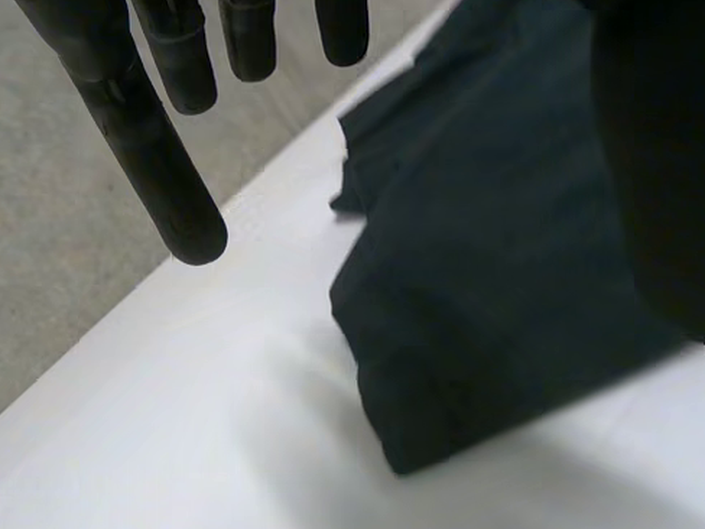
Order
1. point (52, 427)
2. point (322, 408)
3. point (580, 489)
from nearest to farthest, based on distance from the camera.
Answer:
point (580, 489), point (322, 408), point (52, 427)

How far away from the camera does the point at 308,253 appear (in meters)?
0.41

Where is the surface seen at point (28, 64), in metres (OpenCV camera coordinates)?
(-0.311, -0.192, 0.544)

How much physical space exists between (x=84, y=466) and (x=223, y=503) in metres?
0.17

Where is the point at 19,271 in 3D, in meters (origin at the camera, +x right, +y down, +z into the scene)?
(-0.335, 0.006, 0.570)

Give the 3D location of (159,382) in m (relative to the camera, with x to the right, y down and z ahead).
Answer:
(-0.137, 0.084, 0.403)

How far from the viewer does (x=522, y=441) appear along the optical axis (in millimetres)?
201

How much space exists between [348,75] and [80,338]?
17.28 inches

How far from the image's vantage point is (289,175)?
590 millimetres

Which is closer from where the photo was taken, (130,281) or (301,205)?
(301,205)

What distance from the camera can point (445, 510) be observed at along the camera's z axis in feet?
0.65

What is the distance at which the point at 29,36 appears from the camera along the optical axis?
54.0 cm

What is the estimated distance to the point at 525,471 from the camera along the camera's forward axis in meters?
0.19

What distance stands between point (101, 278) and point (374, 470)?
1.567ft

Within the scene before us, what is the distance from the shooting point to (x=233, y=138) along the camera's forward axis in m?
0.65

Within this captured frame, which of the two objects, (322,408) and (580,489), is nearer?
(580,489)

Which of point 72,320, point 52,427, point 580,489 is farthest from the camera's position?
point 72,320

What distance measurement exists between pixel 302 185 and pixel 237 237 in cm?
7.9

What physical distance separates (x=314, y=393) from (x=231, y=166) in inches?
16.94

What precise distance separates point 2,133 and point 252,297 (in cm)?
32.6

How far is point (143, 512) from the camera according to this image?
30.1 cm

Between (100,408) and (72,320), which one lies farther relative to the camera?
(72,320)

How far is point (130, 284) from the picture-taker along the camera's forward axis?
0.62 meters
